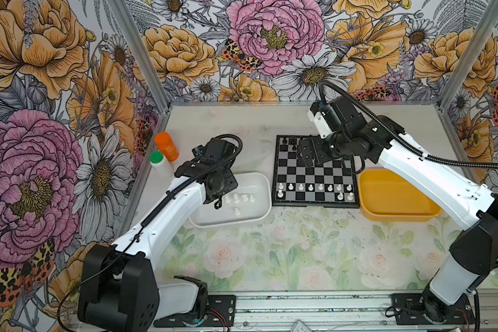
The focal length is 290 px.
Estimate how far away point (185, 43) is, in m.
1.075
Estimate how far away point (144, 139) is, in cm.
112.1
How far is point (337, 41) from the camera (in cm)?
106.9
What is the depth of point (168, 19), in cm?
100.1
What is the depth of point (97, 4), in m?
0.859
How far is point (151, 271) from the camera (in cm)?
42.6
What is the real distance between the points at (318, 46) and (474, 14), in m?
0.536
